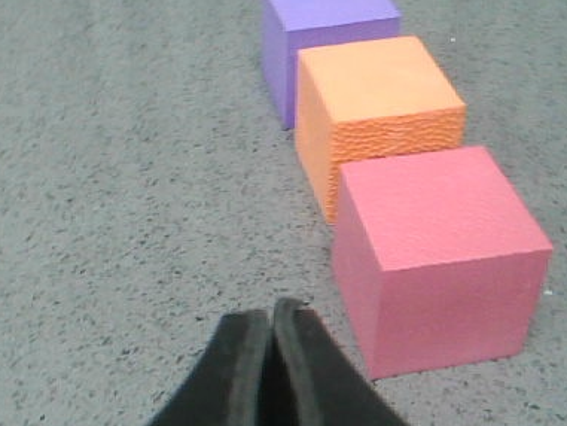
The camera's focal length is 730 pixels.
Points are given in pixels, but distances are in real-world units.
Question: Any idea how far the spot at pixel [384, 419] is from the spot at pixel [450, 52]?
Answer: 0.406 m.

Question: I need the depth offset of the spot at pixel [173, 6] relative to the spot at pixel [268, 411], please.
Answer: 0.404 m.

Question: Pick the farther one: the spot at pixel [450, 52] or the spot at pixel [203, 343].
Answer: The spot at pixel [450, 52].

Question: How far off is the spot at pixel [384, 419] from whoever took this picture?
Answer: 0.085 m.

Question: distance from camera to the spot at pixel [139, 390]?
Answer: 0.275 m.

Question: What is the distance between the spot at pixel [48, 248] and the spot at pixel [173, 6], measured point to point?
Answer: 0.244 m.

Question: What's the depth to the spot at pixel [48, 248]?
Answer: 0.331 m.

Question: How far is the spot at pixel [268, 411] from the spot at pixel [203, 343]?
Answer: 0.188 m.

